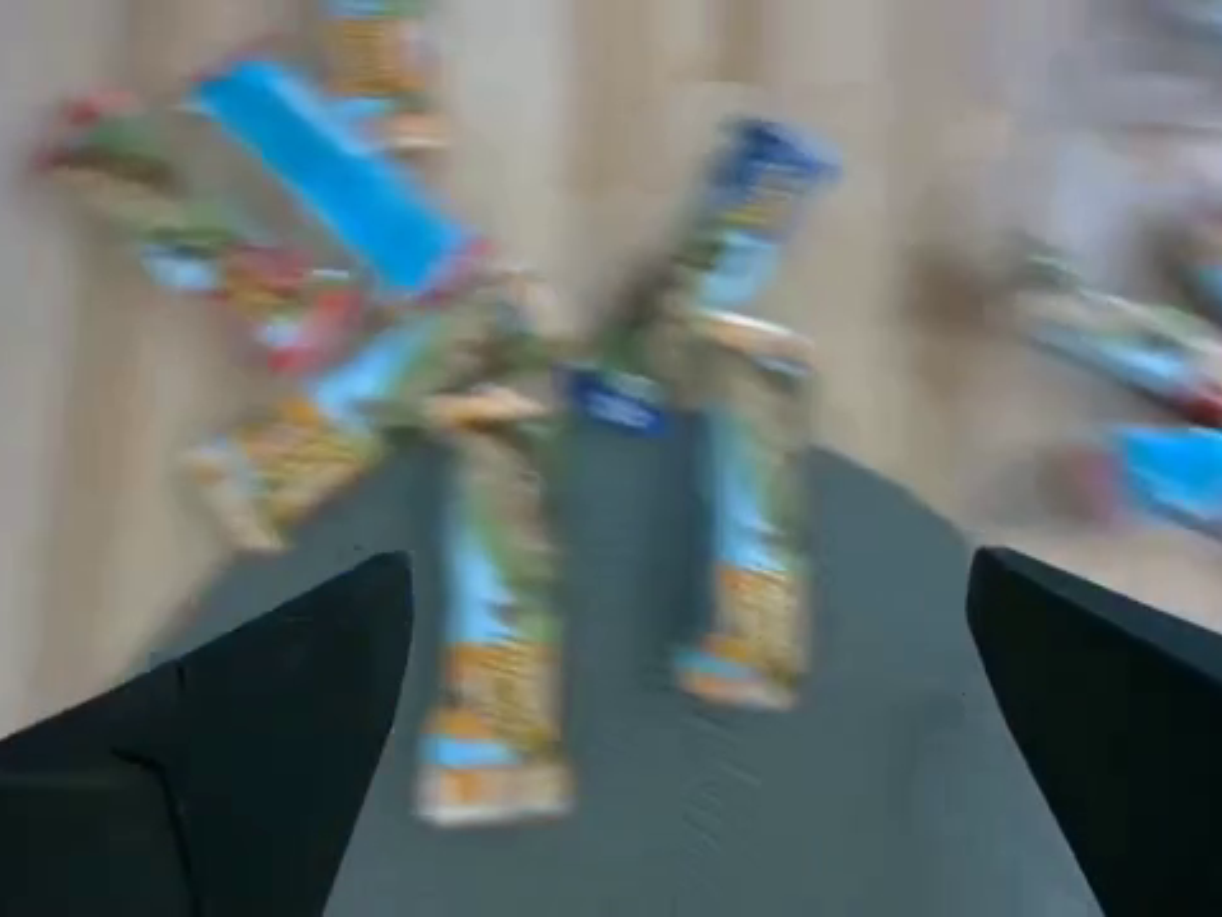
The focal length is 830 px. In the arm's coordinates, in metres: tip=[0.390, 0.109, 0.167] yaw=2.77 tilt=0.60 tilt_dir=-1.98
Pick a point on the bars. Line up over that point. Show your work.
Bars: pixel (754, 561)
Spot straight below the gripper: (654, 637)
Offset right in the picture ~ 0.032 m
Offset up in the picture ~ 0.023 m
Picture right, in the arm's axes = (cos(yaw), sin(yaw)) = (cos(2.77), sin(2.77)) = (-0.932, 0.363)
Picture up, in the arm's axes = (-sin(yaw), cos(yaw)) = (-0.363, -0.932)
Move = offset right * picture right + offset up * picture up = 0.032 * (-0.932, 0.363) + 0.023 * (-0.363, -0.932) = (-0.038, -0.010) m
New position = tip + move = (0.390, 0.109) + (-0.038, -0.010) = (0.352, 0.099) m
Length of the move = sqrt((-0.038)**2 + (-0.010)**2) = 0.039 m
Lined up before the move (within 0.02 m)? 0.039 >= 0.02, so no
